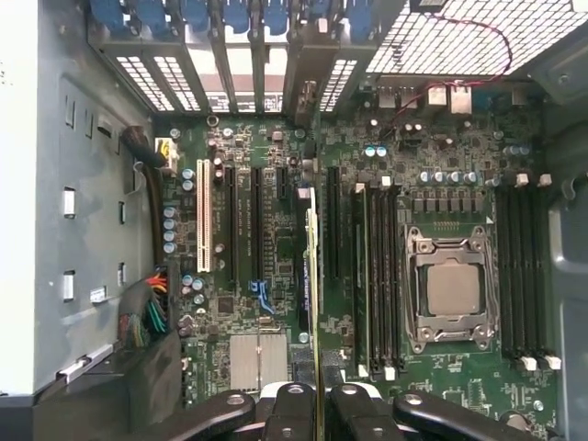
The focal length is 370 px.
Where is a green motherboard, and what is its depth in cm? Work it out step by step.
Location: (390, 186)
Edge pixels: (185, 287), (509, 270)
Apparent size = √((509 − 185)² + (287 − 270)²) = 324 px
Actual size ≈ 26.6 cm
Depth = focal length × actual size / apparent size = 370 × 26.6 / 324 = 30.4 cm
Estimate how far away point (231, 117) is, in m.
0.294
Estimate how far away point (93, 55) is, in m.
0.189
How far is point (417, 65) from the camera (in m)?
0.255
